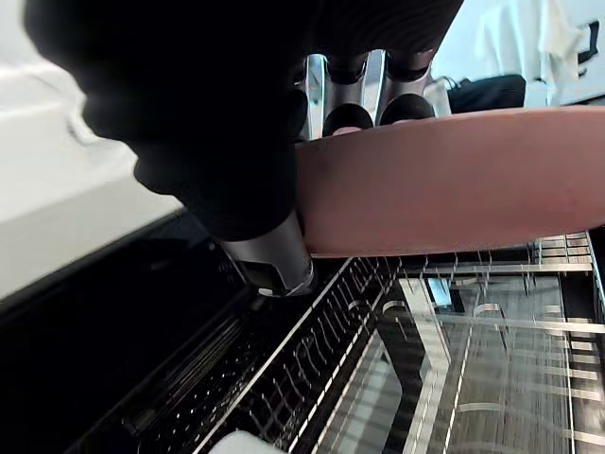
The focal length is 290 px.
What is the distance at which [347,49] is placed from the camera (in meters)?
0.066

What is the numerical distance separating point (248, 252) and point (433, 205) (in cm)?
5.4

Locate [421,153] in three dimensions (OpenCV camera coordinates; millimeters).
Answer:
(34, -23, 77)

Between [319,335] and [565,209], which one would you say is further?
[319,335]

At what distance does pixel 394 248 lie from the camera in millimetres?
94

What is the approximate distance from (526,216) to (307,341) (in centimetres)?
35.8

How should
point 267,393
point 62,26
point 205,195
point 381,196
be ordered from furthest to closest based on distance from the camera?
1. point 267,393
2. point 381,196
3. point 205,195
4. point 62,26

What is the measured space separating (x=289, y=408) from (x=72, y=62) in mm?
402

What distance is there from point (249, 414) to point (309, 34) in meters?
0.358

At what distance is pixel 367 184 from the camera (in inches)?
3.23

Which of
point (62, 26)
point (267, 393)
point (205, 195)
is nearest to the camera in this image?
point (62, 26)

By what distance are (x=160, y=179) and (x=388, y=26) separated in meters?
0.058

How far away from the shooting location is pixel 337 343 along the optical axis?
45.1cm

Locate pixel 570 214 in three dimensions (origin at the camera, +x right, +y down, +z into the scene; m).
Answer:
(0.080, -0.007, 0.082)

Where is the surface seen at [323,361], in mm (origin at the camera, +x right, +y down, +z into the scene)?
(43, 182, 421)

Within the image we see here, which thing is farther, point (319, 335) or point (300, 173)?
point (319, 335)

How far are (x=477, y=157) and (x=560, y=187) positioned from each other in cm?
2.6

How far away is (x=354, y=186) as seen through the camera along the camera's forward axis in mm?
83

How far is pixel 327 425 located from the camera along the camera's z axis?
1.325ft

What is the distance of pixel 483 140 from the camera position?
7.4 cm

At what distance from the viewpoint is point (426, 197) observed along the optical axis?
8.1 cm

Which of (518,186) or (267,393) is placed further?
(267,393)

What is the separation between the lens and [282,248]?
80mm
